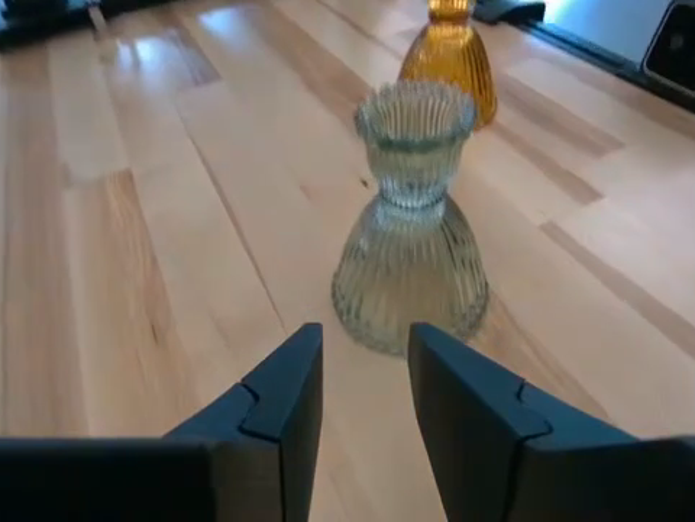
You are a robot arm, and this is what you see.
Q: Does the grey-green holder at (410, 239) or the spot at pixel (206, 125) sit farther from the camera?
A: The spot at pixel (206, 125)
Q: Camera-wise, the spot at pixel (420, 168) or the spot at pixel (445, 210), which is closer?
A: The spot at pixel (420, 168)
Q: Where along the depth axis is the spot at pixel (41, 267), counting from the camera?
A: ~25 centimeters
Q: From the camera, how far is the spot at pixel (435, 396)?
A: ~9 centimeters
Q: Camera-to-spot at pixel (340, 390) range?
A: ~19 centimeters
Q: the depth at the spot at pixel (689, 411)?
A: ~17 centimeters
Q: How far is the grey-green holder at (410, 239) located from the spot at pixel (340, 390)?
A: ~7 centimeters
